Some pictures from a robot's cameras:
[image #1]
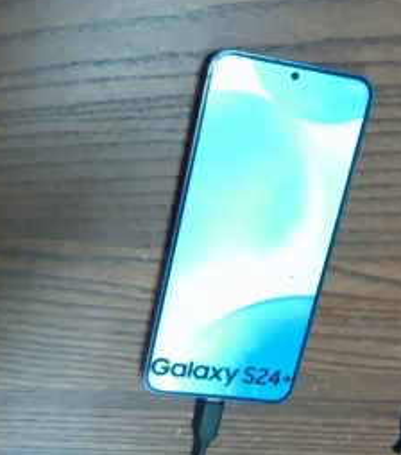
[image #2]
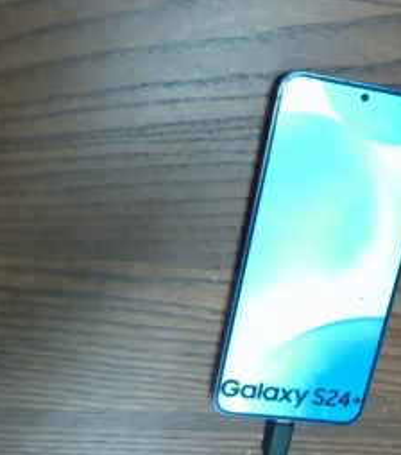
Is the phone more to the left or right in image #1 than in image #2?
left
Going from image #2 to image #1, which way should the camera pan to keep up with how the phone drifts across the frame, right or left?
left
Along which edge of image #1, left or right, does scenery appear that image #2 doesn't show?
right
